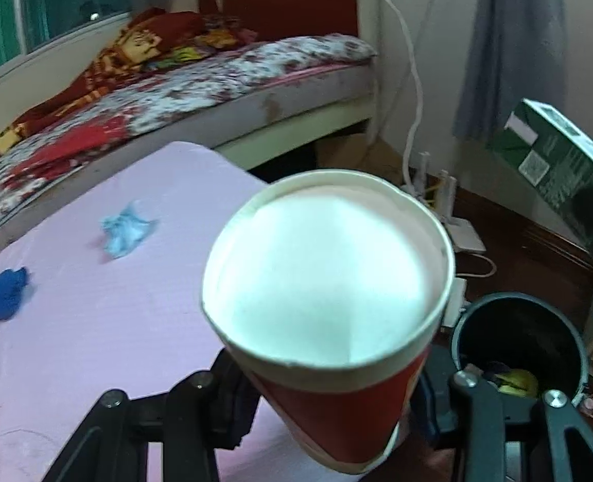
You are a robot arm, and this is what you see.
What's the camera's distance to the spot at pixel (269,127)? Answer in a sentence. The distance from the camera to the spot at pixel (269,127) is 79.7 cm.
Need to know if the spot at pixel (545,95) is further from the camera than the spot at pixel (365,302). Yes.
distance camera the spot at pixel (265,433)
Answer in a sentence. From where the picture was taken, the spot at pixel (265,433) is about 18.1 cm away.
